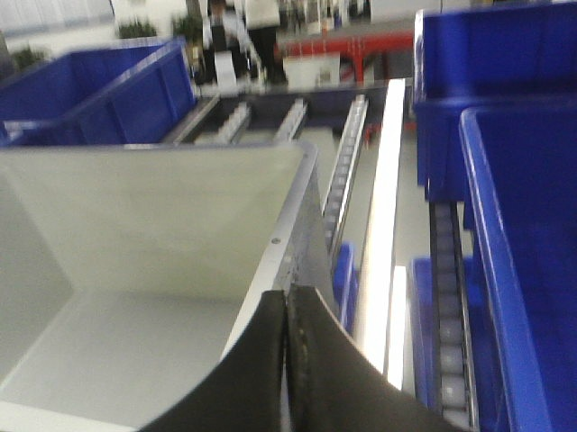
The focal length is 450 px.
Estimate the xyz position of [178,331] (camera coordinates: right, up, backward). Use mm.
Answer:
(-132, -153, -535)

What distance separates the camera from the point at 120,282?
59.3 cm

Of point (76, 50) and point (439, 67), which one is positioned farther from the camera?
point (76, 50)

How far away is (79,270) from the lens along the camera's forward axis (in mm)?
594

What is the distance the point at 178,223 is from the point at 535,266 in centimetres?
43.5

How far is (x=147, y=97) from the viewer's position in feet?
3.196

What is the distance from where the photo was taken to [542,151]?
0.553 m

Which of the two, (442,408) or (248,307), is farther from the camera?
(442,408)

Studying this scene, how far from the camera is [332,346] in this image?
0.089 m

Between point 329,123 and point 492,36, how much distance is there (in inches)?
15.63

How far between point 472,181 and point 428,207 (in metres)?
0.270

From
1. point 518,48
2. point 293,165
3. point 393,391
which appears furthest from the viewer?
point 518,48

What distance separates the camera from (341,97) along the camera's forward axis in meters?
1.113

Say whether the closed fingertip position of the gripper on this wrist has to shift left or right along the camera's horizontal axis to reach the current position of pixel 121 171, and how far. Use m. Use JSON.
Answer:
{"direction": "left", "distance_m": 0.180}

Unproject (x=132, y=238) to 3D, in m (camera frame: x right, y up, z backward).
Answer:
(-0.188, -0.042, -0.539)

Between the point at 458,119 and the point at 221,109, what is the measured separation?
2.497ft

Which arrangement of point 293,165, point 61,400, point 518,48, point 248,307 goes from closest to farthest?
point 248,307, point 293,165, point 61,400, point 518,48

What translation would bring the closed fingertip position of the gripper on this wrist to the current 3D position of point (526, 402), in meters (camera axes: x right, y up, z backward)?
(0.134, -0.083, -0.135)

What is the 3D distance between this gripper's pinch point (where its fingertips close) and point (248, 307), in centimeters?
15.0

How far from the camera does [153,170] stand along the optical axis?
1.543 feet

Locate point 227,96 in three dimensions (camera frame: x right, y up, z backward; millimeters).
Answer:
(-163, 284, -1194)

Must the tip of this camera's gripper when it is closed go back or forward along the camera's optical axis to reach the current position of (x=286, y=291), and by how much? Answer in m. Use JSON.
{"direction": "forward", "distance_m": 0.194}

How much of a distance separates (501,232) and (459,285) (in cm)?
20.3

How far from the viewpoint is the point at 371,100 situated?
1.079m

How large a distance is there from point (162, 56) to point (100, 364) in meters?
0.737

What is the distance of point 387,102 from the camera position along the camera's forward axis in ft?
3.229

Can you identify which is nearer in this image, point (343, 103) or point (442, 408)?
point (442, 408)
